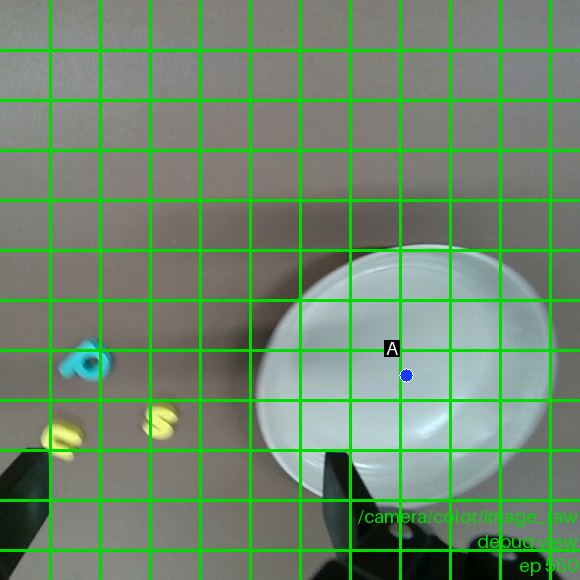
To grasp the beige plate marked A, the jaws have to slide right.
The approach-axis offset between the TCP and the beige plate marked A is 16.0 cm.
